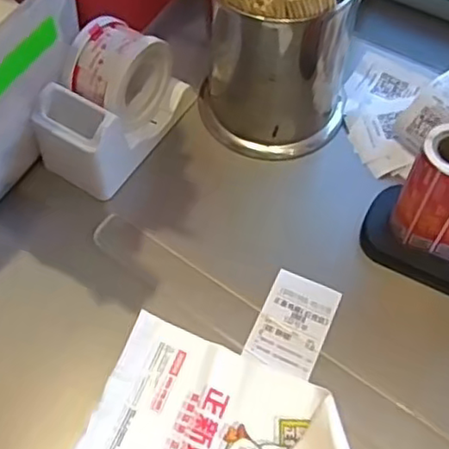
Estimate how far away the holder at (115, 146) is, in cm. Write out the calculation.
Opposite edges: (37, 103), (194, 103)
Actual size: about 15.1 cm
Size in pixels = 194 - 37 = 157 px
Focal length: about 620 px
Distance = focal length * actual size / size in pixels = 620 * 15.1 / 157 = 59.6 cm
